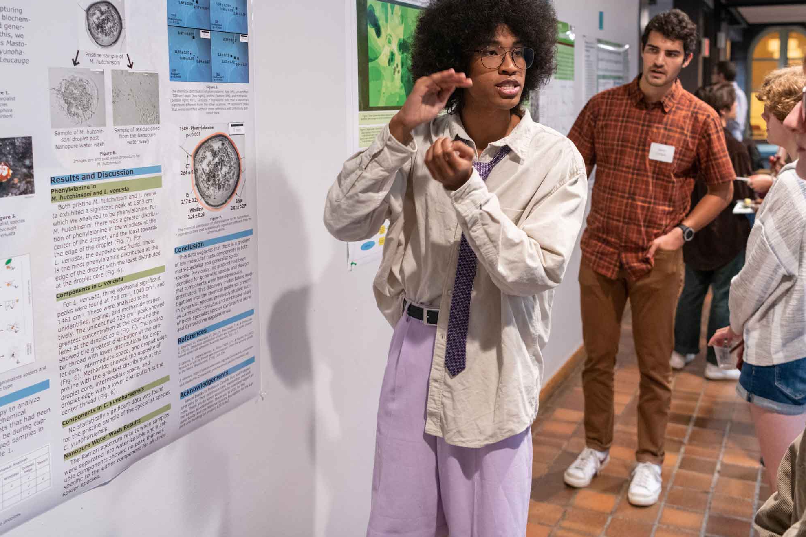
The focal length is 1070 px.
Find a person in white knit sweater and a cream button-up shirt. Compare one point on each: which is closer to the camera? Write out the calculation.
Person in white knit sweater: at (786, 283), depth ≈ 287.1 cm
Cream button-up shirt: at (500, 244), depth ≈ 226.7 cm
Depths: 226.7 < 287.1
Closer: cream button-up shirt
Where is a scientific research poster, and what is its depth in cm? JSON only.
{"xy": [380, 52], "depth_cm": 321.2}
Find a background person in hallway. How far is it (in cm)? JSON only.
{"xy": [642, 236], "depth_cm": 381.1}
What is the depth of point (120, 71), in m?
2.247
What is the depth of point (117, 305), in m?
2.271
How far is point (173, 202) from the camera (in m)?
2.399
